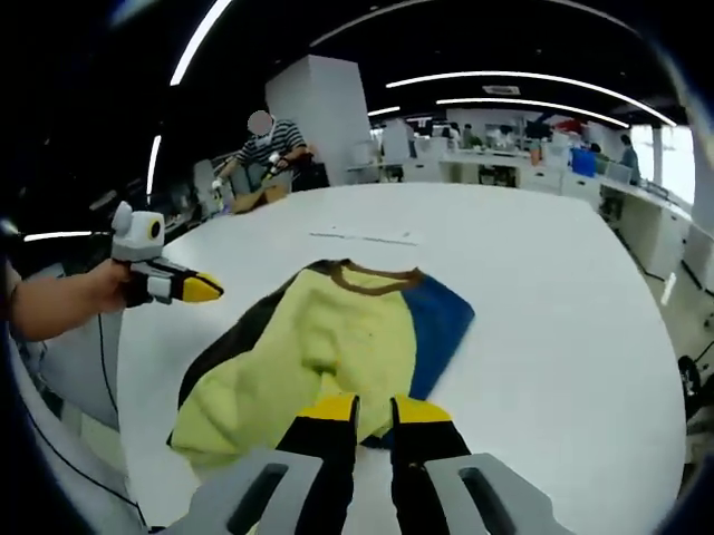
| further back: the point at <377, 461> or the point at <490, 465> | The point at <377, 461>. |
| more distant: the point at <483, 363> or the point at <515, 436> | The point at <483, 363>. |
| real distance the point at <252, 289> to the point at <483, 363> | 36.5 centimeters. |
